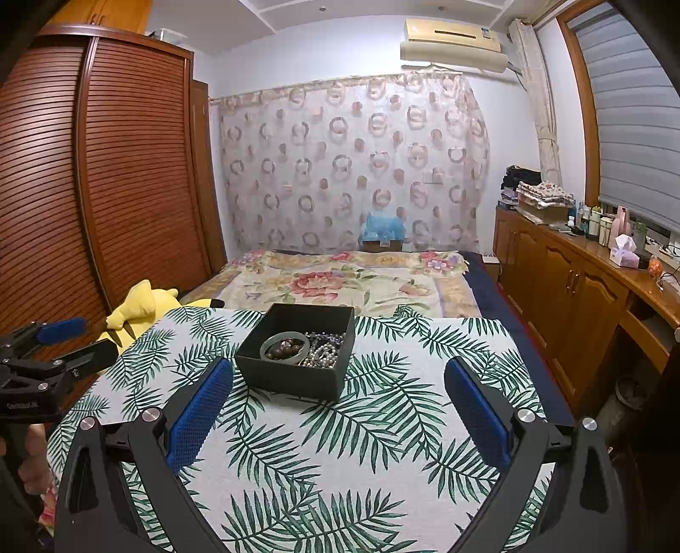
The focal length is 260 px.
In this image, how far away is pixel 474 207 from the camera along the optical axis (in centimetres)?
187.6

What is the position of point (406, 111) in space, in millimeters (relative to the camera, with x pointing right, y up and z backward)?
(536, 1387, -1682)

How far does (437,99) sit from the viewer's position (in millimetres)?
1577

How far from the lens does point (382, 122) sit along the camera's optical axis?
1.76 metres

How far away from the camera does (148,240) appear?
96.1 centimetres

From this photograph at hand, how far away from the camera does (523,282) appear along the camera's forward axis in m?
1.47

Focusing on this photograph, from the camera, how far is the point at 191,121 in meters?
1.10

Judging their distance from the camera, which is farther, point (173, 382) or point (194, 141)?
point (194, 141)

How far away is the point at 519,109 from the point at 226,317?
8.167 feet

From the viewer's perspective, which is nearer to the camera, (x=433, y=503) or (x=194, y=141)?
(x=433, y=503)

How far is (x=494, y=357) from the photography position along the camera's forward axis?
1.054ft

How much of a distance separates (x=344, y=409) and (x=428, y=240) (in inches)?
78.76

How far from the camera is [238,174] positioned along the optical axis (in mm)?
2103

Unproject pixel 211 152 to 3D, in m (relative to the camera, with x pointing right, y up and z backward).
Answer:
(-1.196, 1.262, -2.015)

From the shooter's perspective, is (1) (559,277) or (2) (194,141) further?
(2) (194,141)

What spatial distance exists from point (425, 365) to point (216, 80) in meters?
2.85

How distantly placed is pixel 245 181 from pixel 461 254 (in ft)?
6.16

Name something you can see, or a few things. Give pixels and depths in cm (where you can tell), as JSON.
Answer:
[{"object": "palm-leaf tablecloth", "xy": [374, 429], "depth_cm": 25.4}, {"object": "grey-green bangle", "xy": [284, 345]}, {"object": "wooden wardrobe", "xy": [106, 178]}, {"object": "yellow plush toy", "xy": [142, 304], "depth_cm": 65.1}]
